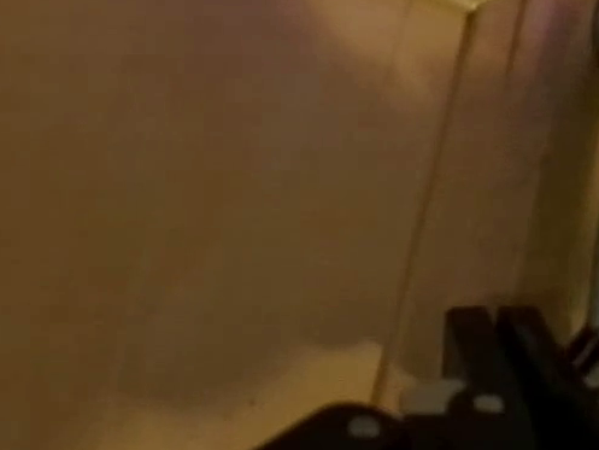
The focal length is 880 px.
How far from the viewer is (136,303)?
0.184 meters

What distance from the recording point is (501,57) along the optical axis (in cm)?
21.1

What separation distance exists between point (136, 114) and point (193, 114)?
0.012 m

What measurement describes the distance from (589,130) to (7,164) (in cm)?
13.1

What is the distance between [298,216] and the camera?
196mm

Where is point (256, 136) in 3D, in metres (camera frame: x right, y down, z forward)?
(-0.009, -0.019, 0.199)

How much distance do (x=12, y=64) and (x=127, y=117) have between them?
0.025 metres

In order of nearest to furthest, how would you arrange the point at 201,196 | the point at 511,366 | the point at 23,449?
the point at 511,366 → the point at 23,449 → the point at 201,196

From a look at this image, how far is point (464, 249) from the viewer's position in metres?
0.198

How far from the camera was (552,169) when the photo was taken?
0.672 ft

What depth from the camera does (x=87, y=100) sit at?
193mm

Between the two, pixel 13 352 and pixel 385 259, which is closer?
pixel 13 352

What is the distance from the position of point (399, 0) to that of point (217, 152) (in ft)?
0.193

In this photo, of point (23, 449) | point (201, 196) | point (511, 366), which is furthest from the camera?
point (201, 196)

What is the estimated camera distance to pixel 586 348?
17.6cm

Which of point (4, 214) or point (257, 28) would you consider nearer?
point (4, 214)

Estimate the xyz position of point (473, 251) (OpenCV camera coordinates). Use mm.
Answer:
(39, 6, 198)

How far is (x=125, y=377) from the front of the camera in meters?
0.180

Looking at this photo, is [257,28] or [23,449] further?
[257,28]

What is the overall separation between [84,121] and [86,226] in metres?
0.023

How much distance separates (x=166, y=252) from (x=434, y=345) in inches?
2.40

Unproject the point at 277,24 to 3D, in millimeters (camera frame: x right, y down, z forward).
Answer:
(-5, -45, 206)

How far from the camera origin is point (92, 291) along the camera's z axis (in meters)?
0.183
